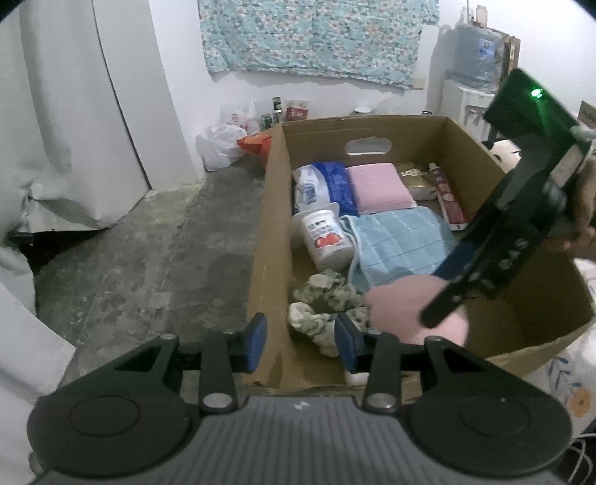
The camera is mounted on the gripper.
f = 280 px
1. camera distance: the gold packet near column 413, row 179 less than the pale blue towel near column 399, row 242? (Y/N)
N.
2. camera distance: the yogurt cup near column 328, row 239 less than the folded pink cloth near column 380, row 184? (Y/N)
Y.
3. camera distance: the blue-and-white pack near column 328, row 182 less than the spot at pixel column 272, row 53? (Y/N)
Y.
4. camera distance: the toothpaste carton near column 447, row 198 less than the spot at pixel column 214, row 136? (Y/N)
Y.
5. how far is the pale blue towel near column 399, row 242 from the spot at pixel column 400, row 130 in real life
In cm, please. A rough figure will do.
20 cm.
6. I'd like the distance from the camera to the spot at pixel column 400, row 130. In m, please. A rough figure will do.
0.40 m.
